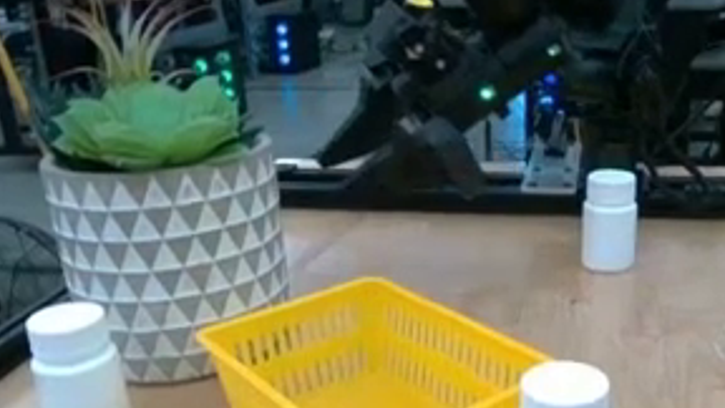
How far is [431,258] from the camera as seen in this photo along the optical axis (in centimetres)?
66.1

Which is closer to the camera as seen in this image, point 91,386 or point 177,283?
point 91,386

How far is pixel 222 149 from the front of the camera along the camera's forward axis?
479 mm

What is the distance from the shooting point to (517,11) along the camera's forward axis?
1.916 feet

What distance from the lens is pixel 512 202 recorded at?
756mm

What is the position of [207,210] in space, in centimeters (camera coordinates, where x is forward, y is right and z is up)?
(46.6, -8.3, -0.5)

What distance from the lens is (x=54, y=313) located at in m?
0.42

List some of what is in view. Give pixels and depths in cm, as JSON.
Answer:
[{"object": "basket", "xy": [373, 394], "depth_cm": 45.3}]

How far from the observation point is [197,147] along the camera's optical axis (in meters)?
0.47

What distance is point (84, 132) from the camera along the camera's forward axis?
0.46 meters

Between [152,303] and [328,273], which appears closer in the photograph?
[152,303]

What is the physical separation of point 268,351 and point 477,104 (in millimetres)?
264

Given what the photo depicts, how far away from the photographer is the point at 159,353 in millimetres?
477

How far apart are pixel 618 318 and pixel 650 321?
0.072 ft

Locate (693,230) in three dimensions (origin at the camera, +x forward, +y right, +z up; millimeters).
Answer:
(681, 288, -22)

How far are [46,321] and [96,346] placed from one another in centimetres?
2.6

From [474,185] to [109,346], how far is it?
26.8 cm

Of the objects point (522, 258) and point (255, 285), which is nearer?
point (255, 285)
